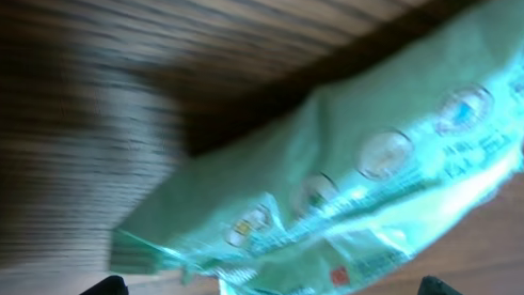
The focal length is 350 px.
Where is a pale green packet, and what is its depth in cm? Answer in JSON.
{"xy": [294, 215], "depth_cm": 8.2}
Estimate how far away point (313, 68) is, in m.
0.10
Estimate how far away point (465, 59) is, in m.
0.08
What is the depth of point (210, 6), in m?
0.08
